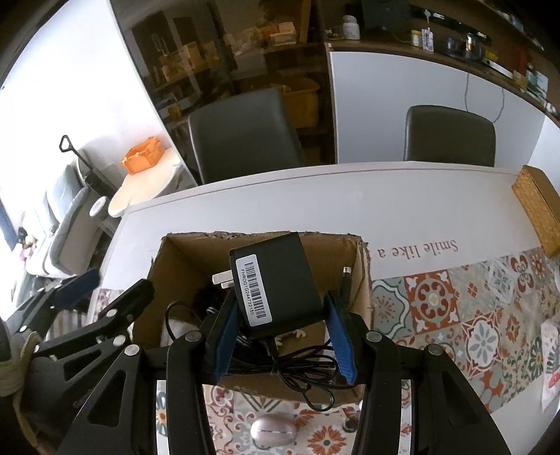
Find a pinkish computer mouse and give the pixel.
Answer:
[273,432]

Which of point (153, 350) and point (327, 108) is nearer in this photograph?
point (153, 350)

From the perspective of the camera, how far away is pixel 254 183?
50.2 centimetres

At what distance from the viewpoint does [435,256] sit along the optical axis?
31.7 centimetres

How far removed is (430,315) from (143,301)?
36.5 cm

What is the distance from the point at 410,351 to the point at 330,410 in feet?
0.815

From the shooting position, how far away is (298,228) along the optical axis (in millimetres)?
406

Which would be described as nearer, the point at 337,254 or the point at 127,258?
the point at 337,254

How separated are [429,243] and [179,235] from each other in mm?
407

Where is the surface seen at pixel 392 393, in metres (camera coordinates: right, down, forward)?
(0.032, 0.044, 0.045)

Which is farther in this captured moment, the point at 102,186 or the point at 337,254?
the point at 102,186

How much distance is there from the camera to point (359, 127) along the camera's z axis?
816 mm

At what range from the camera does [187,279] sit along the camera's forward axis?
286mm

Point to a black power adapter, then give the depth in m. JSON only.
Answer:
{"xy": [277, 280], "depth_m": 0.107}

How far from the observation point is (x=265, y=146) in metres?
0.743

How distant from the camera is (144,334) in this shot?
0.623ft

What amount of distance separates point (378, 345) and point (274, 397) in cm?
11.7

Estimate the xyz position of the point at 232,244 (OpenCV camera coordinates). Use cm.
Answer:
(-5.6, 0.4, 23.4)

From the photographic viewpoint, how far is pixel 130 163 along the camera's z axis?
117.1cm

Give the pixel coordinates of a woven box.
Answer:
[541,207]
